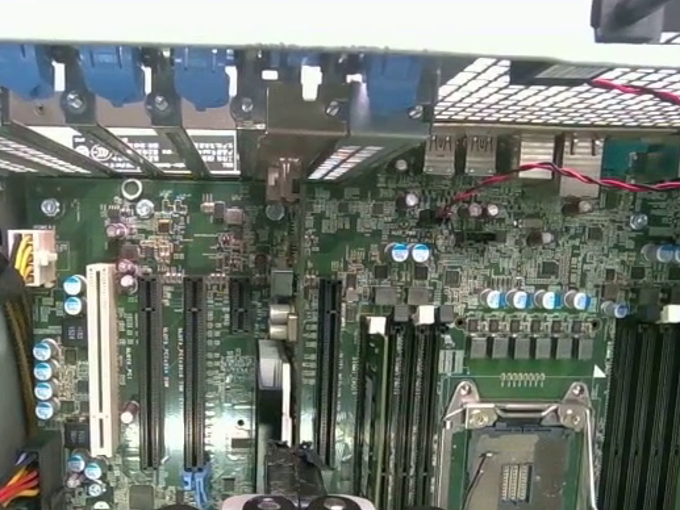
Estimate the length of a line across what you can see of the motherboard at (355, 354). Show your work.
Actual size ≈ 27.6 cm
Edge pixels: (36, 333), (616, 372)
Apparent size = √((616 − 36)² + (372 − 333)²) = 581 px
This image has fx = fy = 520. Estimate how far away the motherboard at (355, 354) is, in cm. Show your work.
Depth = focal length × actual size ÷ apparent size = 520 × 27.6 ÷ 581 = 24.7 cm
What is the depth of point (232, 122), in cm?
12.6
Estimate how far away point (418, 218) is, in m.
0.24
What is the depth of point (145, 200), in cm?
23.0
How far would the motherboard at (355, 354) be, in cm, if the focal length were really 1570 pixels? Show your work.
Depth = focal length × actual size ÷ apparent size = 1570 × 27.6 ÷ 581 = 74.6 cm
